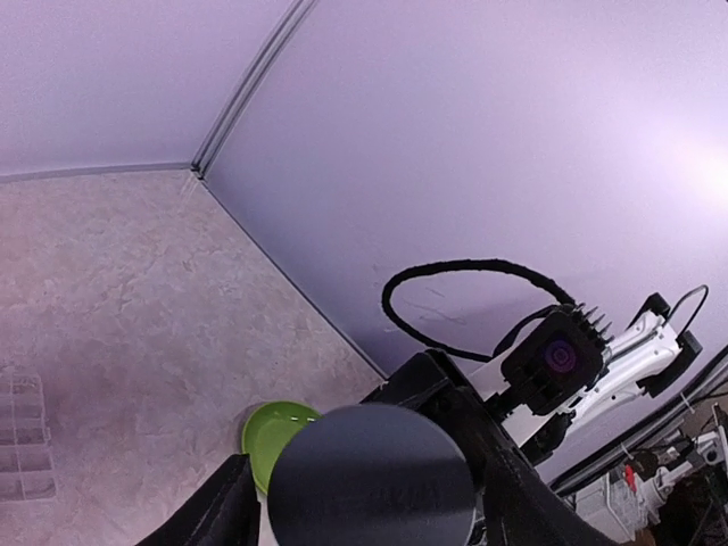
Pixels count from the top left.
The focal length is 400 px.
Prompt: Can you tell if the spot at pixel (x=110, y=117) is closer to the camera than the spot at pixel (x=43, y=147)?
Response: no

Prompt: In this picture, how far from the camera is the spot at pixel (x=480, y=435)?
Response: ~0.183 m

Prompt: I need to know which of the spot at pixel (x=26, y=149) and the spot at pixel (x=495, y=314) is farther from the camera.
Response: the spot at pixel (x=495, y=314)

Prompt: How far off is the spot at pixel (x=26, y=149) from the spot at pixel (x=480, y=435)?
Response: ~0.675 m

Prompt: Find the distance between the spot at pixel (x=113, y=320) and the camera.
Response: ~0.414 m

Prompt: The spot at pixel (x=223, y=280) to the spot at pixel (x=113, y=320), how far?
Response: ~0.206 m

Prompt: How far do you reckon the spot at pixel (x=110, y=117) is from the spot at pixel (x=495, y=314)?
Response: ~0.734 m

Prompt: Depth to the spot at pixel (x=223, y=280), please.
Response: ~0.598 m

